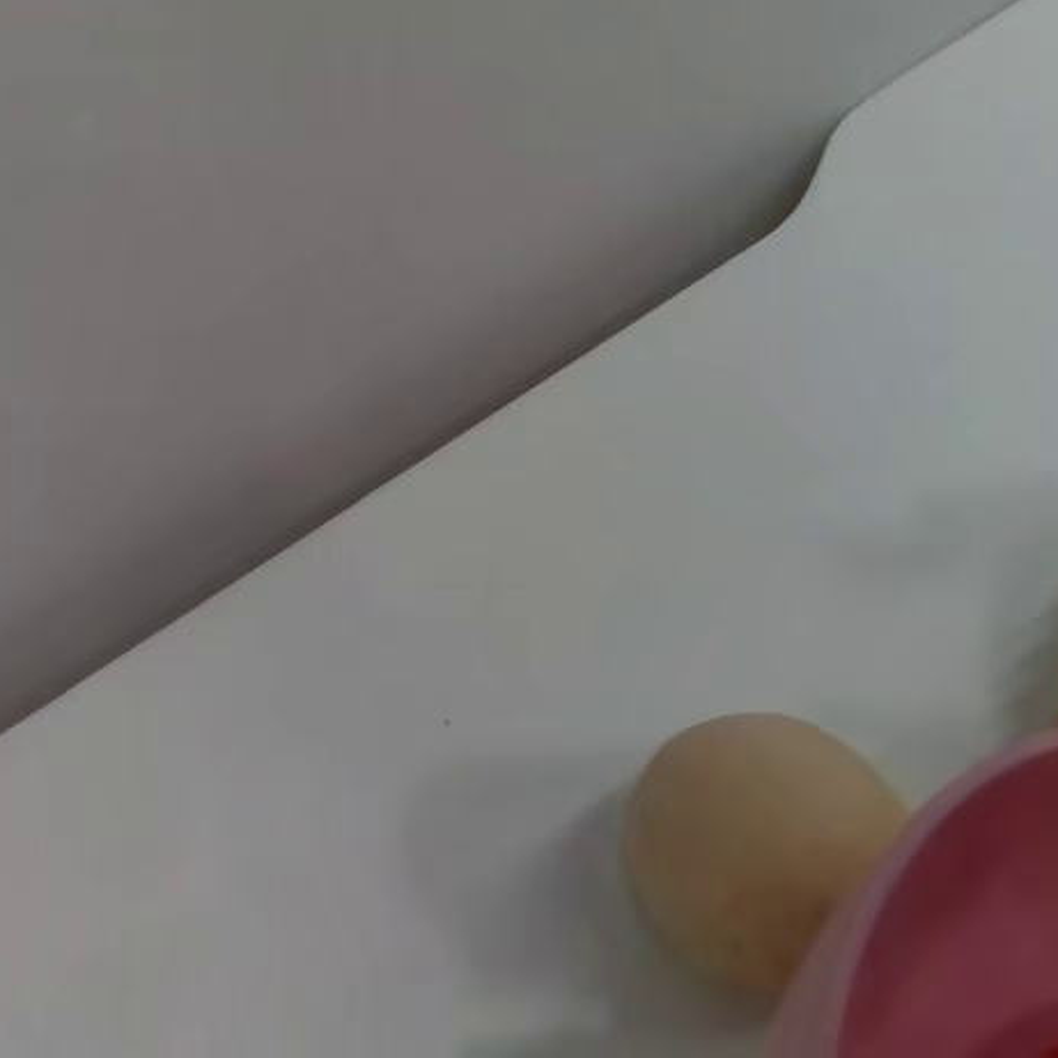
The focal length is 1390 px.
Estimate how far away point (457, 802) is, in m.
0.348
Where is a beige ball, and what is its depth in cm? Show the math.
Position in the image: (756, 818)
Edges: (665, 945), (823, 731)
Size in pixels = sqrt((823 - 665)^2 + (945 - 731)^2) = 266 px
Physical size: about 5.7 cm
Depth = focal length * physical size / size in pixels = 1390 * 5.7 / 266 = 29.8 cm
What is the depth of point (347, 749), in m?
0.362
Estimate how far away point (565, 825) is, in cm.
34.0
